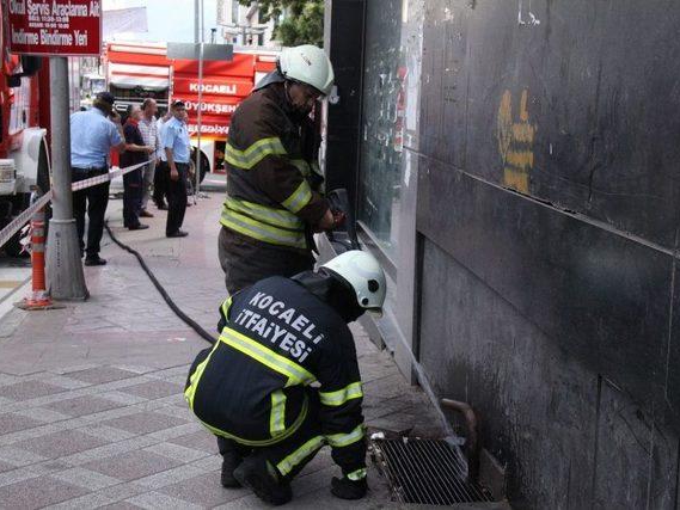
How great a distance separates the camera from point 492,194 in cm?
438

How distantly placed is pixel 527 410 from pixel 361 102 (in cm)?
613

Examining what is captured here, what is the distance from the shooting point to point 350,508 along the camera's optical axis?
14.4 ft

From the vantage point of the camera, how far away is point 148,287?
9.98 metres

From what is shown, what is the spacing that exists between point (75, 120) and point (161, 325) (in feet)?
15.6

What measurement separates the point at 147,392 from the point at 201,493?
1.69 metres

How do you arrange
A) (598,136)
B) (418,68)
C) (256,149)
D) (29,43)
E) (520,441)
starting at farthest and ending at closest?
(29,43), (418,68), (256,149), (520,441), (598,136)

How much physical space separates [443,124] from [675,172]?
9.23 ft

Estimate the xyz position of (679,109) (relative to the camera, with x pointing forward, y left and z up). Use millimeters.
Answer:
(2622, -859, 369)

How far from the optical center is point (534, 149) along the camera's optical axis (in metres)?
3.83

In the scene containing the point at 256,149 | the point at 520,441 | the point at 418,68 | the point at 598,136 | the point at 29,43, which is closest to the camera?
the point at 598,136

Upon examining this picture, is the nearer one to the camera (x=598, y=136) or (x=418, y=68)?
(x=598, y=136)

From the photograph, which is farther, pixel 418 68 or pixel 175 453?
pixel 418 68

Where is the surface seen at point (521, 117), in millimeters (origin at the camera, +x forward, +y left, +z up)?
(4012, -704, 533)

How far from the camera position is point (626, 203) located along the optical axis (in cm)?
295

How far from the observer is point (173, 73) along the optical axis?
22.8 metres

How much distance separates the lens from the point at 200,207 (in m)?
18.7

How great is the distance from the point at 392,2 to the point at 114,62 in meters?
16.6

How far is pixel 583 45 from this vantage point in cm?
336

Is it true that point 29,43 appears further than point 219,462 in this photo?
Yes

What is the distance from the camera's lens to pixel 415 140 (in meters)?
6.18

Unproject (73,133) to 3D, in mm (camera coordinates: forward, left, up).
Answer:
(11975, 3083, 1410)

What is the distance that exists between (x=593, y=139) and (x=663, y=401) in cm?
92
